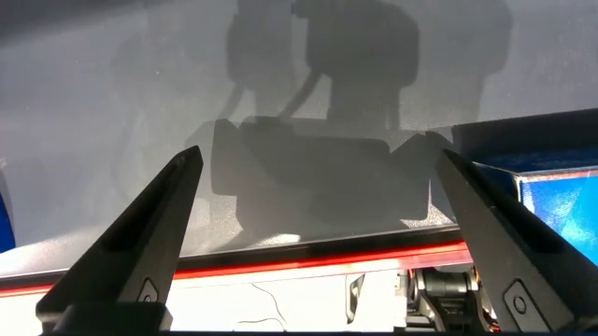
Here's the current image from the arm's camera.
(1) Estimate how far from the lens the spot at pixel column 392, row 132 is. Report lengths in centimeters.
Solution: 13.8 cm.
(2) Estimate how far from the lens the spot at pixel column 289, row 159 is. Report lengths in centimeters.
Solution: 14.6 cm.
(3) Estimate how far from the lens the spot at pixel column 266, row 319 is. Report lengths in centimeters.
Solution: 123.0 cm.
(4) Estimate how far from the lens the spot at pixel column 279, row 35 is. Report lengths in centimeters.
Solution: 14.0 cm.
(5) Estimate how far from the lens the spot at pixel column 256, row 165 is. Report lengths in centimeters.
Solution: 14.8 cm.
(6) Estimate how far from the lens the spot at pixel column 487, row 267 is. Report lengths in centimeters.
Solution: 9.3 cm.
